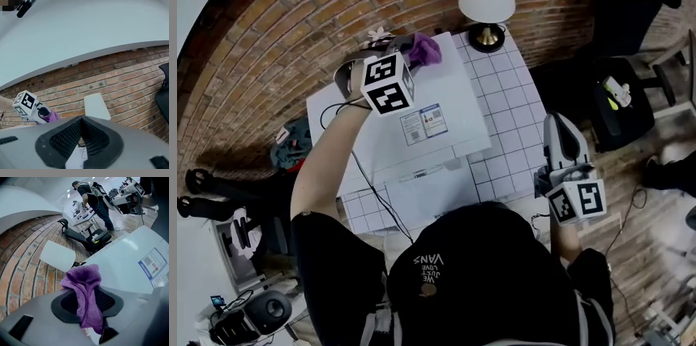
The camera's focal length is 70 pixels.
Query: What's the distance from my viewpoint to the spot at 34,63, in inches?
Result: 21.5
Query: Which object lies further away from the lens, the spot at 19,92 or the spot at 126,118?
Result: spot at 19,92
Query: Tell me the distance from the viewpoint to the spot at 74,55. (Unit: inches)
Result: 20.1
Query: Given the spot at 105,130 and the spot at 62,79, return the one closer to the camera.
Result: spot at 105,130
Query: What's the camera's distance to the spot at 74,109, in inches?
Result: 22.4
